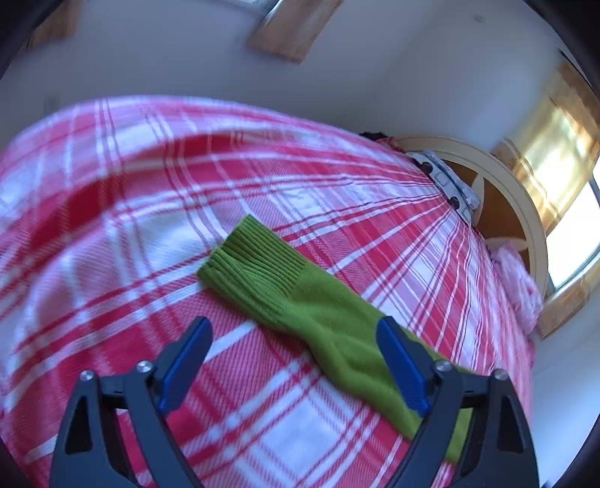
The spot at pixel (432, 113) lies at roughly 4.1 ft from the camera.
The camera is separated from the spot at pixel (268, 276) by 0.5 ft.
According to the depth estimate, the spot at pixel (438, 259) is 1.3 ft from the camera.
